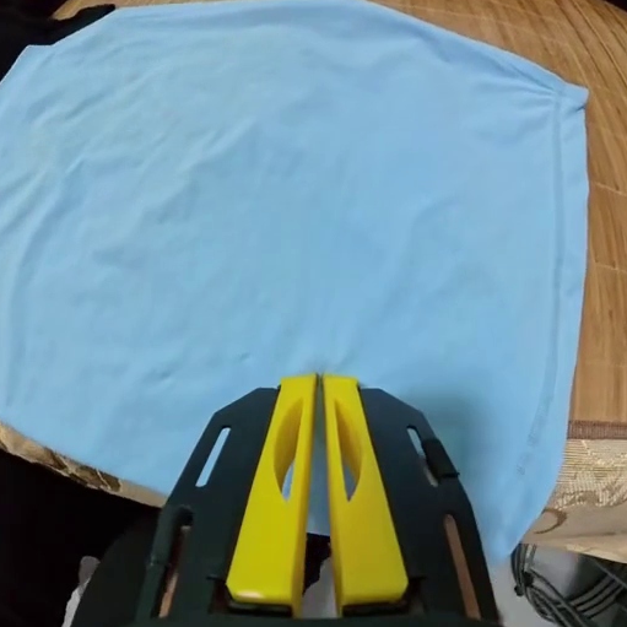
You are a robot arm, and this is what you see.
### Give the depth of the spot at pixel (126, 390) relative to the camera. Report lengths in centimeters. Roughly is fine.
I'd estimate 21 centimeters.

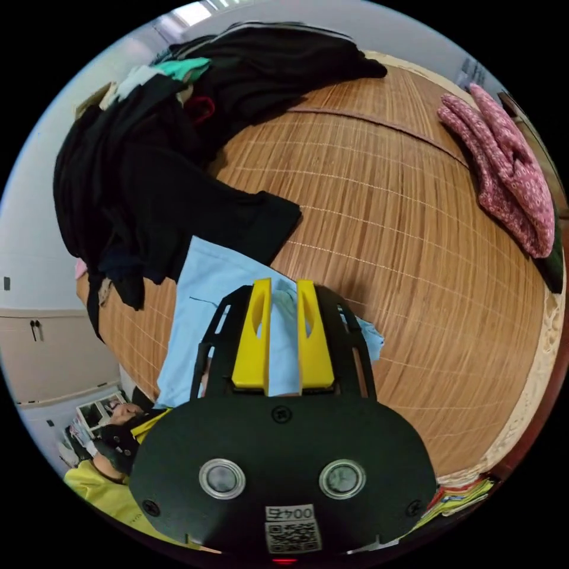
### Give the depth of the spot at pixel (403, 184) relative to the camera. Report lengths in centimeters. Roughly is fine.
I'd estimate 21 centimeters.

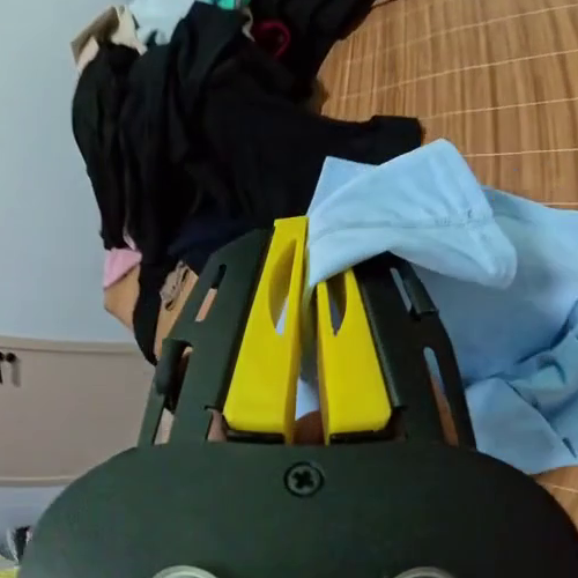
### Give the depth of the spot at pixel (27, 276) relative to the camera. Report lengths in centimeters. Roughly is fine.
I'd estimate 144 centimeters.

